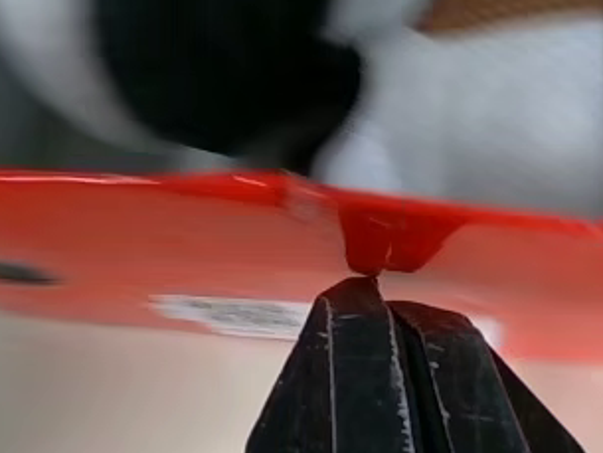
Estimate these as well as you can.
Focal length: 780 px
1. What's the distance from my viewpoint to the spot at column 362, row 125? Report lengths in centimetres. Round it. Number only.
13
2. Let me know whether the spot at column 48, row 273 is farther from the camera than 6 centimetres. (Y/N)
Y
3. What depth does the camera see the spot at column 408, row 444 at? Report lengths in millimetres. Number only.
63
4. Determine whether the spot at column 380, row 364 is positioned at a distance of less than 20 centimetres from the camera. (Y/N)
Y
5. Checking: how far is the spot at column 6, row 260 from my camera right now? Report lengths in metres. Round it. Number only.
0.12
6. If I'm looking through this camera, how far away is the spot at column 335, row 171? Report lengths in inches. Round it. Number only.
5
